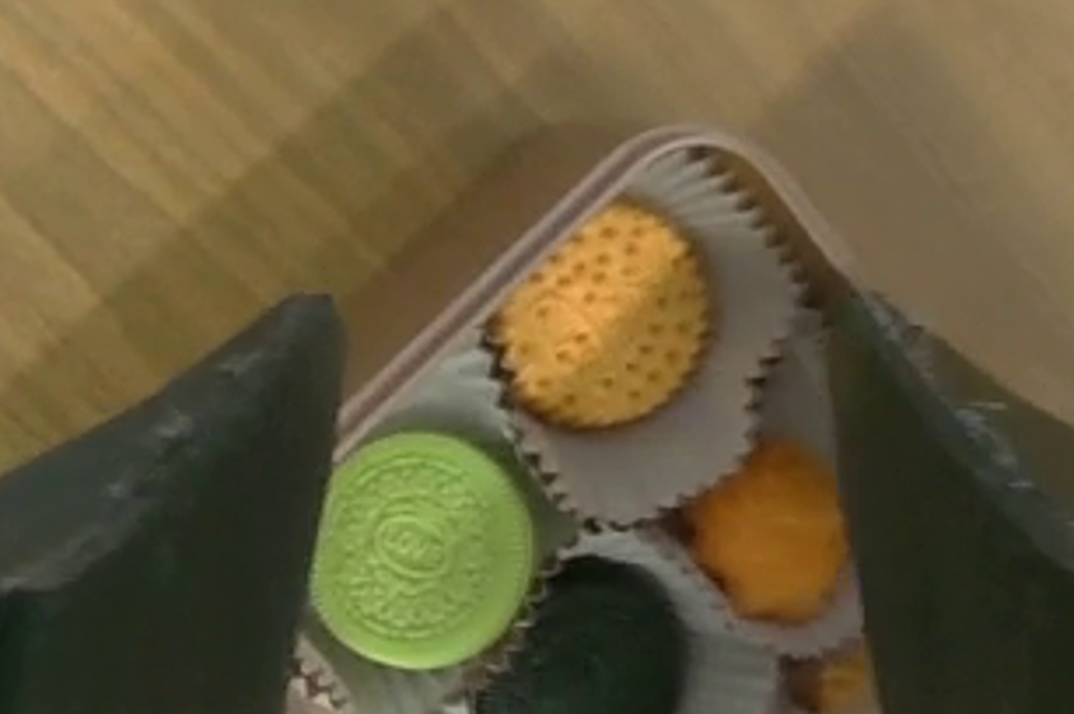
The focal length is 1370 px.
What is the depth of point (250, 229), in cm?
27.1
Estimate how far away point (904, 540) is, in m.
0.114
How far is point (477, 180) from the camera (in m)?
0.289
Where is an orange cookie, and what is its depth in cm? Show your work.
Location: (603, 330)
Opposite edges: (528, 409), (691, 246)
Apparent size = sqrt((691 - 528)^2 + (409 - 246)^2) = 231 px
Real size: about 4.9 cm
Depth = focal length * real size / apparent size = 1370 * 4.9 / 231 = 29.1 cm
